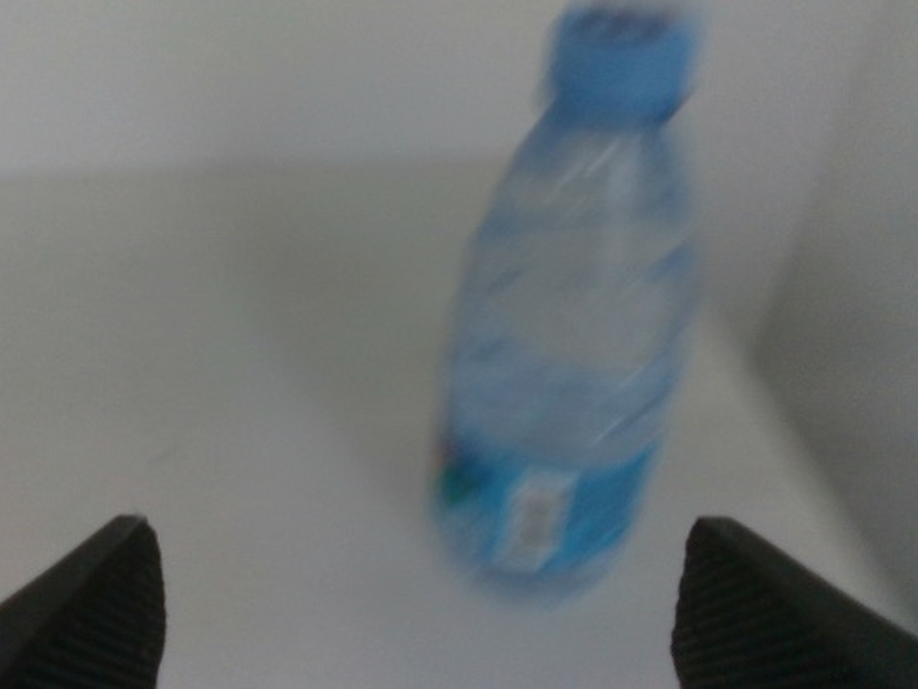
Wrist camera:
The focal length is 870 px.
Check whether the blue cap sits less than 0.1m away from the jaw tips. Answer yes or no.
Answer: No.
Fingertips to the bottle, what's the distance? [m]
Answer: 0.138
